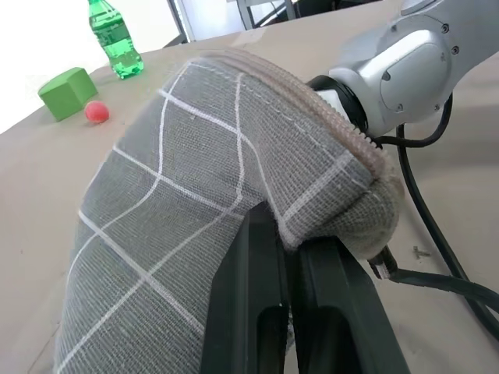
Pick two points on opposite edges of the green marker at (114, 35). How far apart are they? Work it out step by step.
Physical size ≈ 5.6 cm
Endpoints: (100, 43), (127, 30)
Size in pixels = √((127 - 100)² + (43 - 30)²) = 30 px
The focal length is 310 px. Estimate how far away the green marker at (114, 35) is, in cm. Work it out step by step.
Distance from the camera = focal length × physical size / size in pixels = 310 × 5.6 / 30 = 57.9 cm
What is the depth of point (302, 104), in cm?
7.7
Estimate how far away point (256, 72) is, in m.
0.10
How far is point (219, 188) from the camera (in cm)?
10.7
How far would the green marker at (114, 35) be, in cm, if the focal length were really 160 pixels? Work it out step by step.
Distance from the camera = focal length × physical size / size in pixels = 160 × 5.6 / 30 = 29.9 cm
